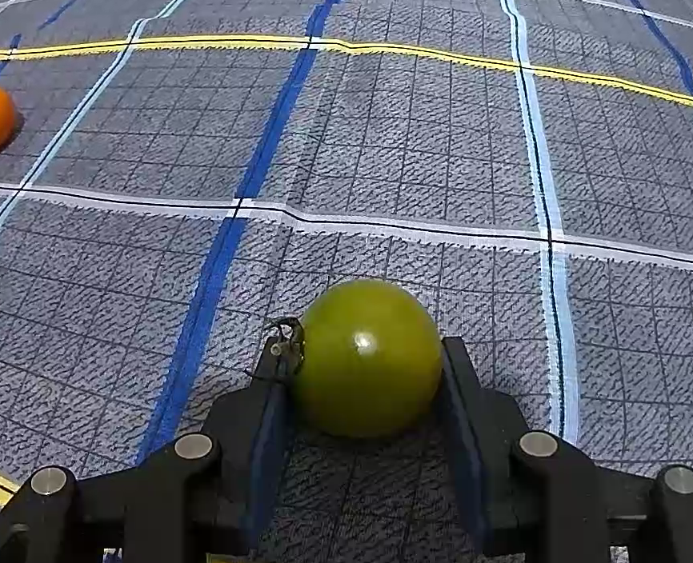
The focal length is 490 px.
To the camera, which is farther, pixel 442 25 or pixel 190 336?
pixel 442 25

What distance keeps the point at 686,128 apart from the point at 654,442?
0.511 ft

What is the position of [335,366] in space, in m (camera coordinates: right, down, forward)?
(-0.002, 0.017, 0.099)

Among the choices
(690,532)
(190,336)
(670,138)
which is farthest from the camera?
(670,138)

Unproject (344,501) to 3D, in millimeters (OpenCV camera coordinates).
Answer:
(-1, 53, 110)

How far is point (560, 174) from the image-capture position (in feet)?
0.548

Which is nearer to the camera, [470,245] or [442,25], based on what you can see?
[470,245]

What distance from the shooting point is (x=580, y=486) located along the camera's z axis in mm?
66

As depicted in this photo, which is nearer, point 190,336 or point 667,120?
point 190,336

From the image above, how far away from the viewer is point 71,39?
0.807 ft

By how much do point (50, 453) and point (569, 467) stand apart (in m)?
0.129

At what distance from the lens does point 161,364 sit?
0.132 metres

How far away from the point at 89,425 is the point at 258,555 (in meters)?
0.059

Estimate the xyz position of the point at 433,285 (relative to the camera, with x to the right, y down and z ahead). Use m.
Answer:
(0.025, 0.001, 0.143)

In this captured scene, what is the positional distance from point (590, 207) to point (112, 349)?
6.45 inches

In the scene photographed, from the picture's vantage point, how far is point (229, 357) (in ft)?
0.435

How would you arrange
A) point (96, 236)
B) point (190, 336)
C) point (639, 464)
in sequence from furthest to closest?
point (96, 236) > point (190, 336) > point (639, 464)

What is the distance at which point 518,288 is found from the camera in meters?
0.141

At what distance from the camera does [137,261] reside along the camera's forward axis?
151 millimetres

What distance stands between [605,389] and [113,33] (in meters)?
0.304

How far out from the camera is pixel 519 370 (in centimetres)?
12.7

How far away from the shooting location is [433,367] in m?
0.103

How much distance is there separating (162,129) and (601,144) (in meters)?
0.182
